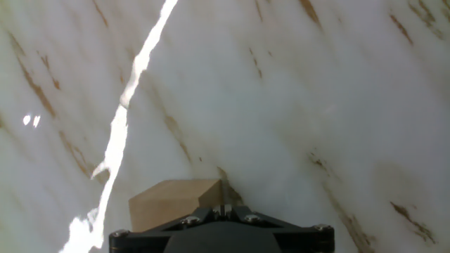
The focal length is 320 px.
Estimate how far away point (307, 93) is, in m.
0.270
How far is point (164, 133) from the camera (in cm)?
30.6
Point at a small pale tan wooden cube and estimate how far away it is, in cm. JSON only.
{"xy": [169, 201], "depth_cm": 23.4}
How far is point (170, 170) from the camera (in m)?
0.307
